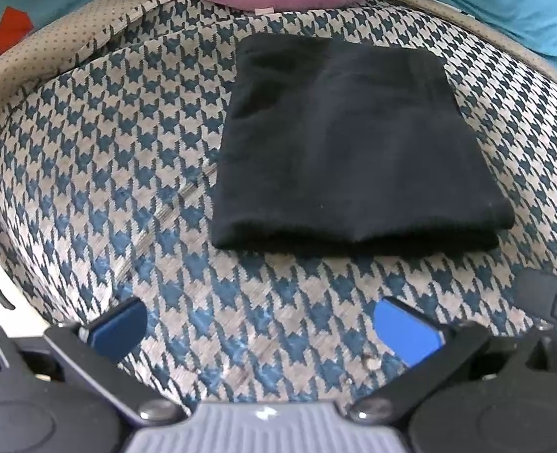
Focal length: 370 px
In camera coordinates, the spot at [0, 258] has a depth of 27.2 centimeters.
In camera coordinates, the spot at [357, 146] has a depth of 23.9 centimeters.
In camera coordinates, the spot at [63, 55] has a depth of 27.3 centimeters.
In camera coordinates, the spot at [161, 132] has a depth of 26.1 centimeters.
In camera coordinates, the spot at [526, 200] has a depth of 25.6 centimeters.
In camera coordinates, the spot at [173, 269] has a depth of 21.4 centimeters.
